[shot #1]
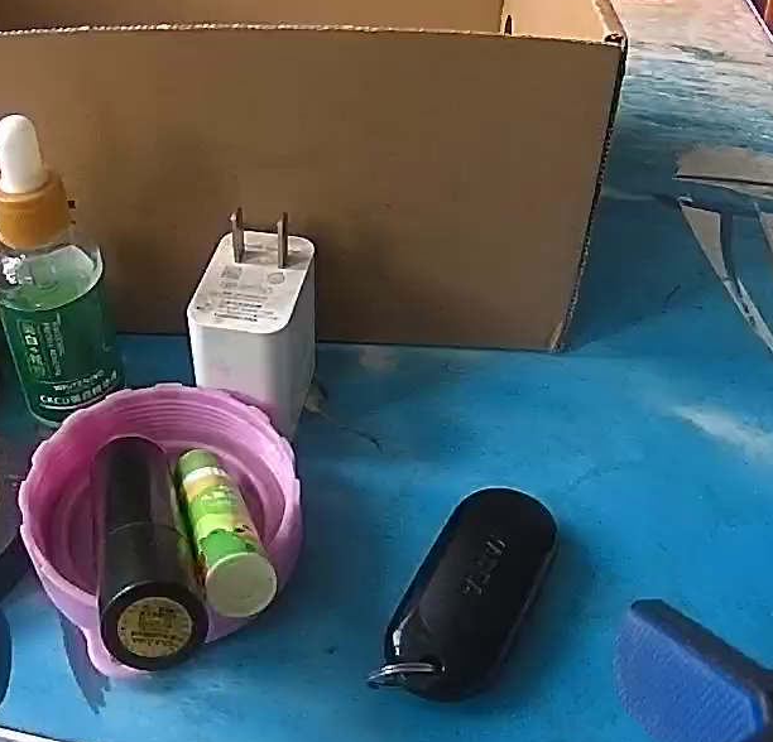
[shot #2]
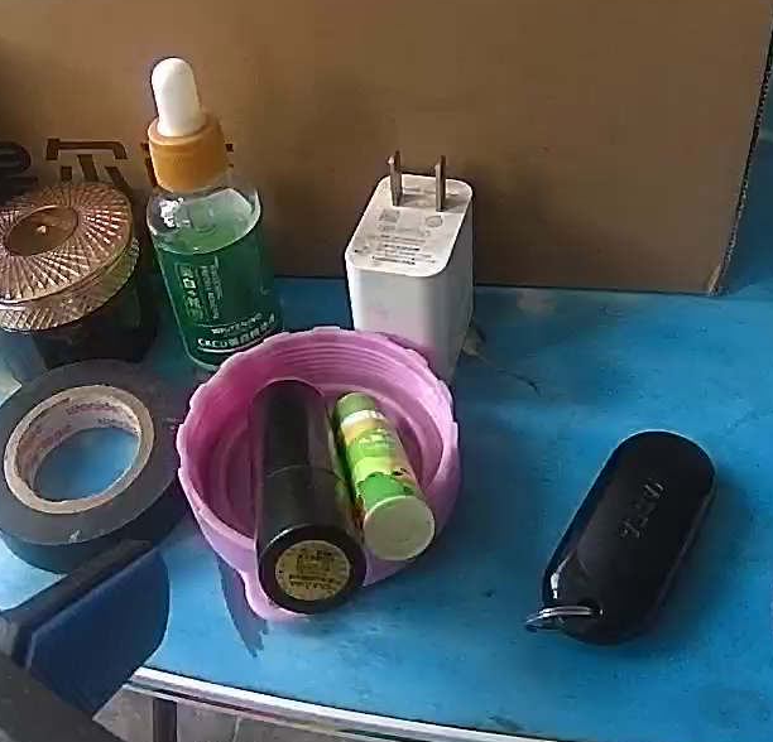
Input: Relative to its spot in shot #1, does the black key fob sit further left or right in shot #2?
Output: right
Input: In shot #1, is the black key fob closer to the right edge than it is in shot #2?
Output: no
